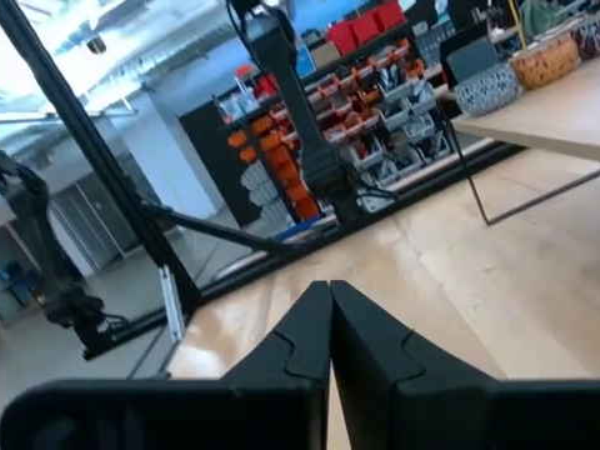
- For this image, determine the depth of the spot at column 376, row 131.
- 234.3cm
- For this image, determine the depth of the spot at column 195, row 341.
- 66.4cm
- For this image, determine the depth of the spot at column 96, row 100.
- 480.6cm
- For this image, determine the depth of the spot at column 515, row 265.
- 42.9cm
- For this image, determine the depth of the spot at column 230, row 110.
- 290.1cm
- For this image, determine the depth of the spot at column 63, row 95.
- 68.2cm
